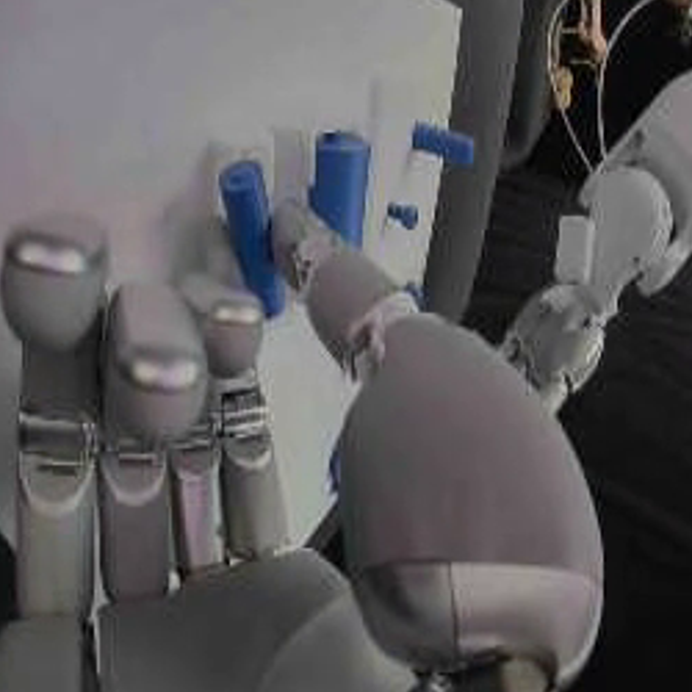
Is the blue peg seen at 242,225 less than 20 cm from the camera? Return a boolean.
true
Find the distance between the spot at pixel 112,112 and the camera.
8.3 cm, roughly.
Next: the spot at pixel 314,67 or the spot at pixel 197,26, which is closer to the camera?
The spot at pixel 197,26 is the nearer one.
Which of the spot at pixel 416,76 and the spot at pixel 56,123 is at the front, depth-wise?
The spot at pixel 56,123 is nearer.
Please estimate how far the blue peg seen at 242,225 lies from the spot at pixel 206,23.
About 5.7 cm apart.
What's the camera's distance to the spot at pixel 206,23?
The spot at pixel 206,23 sits about 9.7 cm away.
